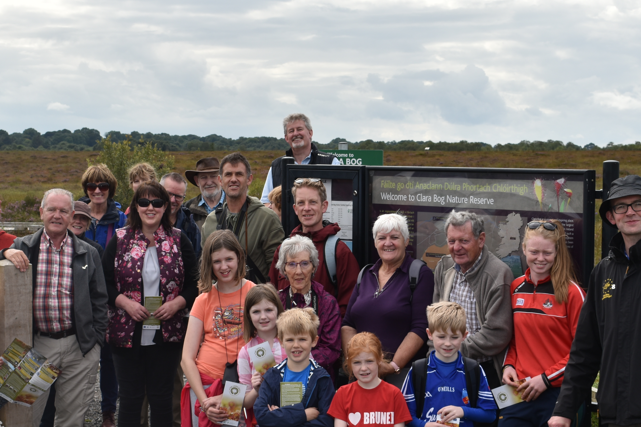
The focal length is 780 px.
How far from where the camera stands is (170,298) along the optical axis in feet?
18.9

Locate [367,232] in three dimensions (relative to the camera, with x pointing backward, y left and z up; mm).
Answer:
(-6243, -373, -155)

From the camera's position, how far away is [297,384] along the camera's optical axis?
4380mm

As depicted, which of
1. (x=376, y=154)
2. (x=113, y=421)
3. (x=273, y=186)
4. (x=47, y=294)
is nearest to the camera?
(x=47, y=294)

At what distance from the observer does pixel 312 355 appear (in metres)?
4.71

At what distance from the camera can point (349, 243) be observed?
6.27 metres

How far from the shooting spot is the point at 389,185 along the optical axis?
6.07 metres

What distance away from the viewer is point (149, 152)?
21.2 m

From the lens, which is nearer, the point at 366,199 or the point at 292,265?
the point at 292,265

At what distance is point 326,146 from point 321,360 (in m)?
19.1

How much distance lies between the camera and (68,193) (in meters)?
5.50

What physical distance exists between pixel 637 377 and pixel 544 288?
80cm

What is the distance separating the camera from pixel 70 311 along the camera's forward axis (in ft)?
17.9

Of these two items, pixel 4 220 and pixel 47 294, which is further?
pixel 4 220

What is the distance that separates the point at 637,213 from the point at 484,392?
4.19 feet

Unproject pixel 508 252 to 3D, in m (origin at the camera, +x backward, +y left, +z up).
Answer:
(-5.53, -1.31, -0.27)

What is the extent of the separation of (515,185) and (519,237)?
0.36 m

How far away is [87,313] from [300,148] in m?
2.80

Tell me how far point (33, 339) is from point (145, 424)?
1.76 m

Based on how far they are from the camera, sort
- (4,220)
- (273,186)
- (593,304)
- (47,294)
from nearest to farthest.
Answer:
(593,304), (47,294), (273,186), (4,220)

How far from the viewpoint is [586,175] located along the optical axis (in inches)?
202

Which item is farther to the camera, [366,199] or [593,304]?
[366,199]

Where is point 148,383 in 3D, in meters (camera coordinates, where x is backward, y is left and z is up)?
(-5.87, 1.32, -1.31)
